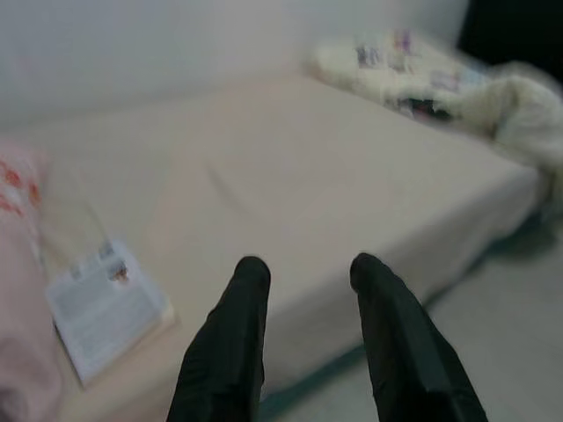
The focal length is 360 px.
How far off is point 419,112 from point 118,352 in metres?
0.962

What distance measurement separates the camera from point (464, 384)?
0.063 m

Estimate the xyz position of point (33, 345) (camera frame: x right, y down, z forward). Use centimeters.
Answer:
(-32.0, 17.0, 45.6)

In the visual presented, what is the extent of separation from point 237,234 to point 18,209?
377mm

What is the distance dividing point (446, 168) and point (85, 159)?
0.878 metres

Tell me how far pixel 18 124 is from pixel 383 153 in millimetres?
971

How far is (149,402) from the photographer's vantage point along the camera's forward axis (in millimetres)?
497

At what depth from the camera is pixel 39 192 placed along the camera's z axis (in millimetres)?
717

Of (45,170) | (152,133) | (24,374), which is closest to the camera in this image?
(24,374)

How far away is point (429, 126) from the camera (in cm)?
100.5

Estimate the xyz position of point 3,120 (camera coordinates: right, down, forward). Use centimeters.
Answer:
(-73.8, -24.5, 93.7)

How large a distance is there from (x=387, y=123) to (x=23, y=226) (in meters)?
0.875

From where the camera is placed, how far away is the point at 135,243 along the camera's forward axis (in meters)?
0.669

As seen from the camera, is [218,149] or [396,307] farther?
[218,149]

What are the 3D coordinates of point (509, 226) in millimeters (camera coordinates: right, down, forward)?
(617, 37, 979)

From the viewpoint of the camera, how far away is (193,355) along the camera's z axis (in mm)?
68

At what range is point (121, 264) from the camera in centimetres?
61.8

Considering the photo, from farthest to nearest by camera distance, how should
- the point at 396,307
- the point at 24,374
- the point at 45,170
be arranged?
the point at 45,170
the point at 24,374
the point at 396,307

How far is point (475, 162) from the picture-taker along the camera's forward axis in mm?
894

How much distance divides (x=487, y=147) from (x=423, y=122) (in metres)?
0.181

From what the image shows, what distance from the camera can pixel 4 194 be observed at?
0.615 metres

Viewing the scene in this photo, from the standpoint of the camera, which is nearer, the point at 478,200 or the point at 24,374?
the point at 24,374

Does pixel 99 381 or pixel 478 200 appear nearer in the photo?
pixel 99 381
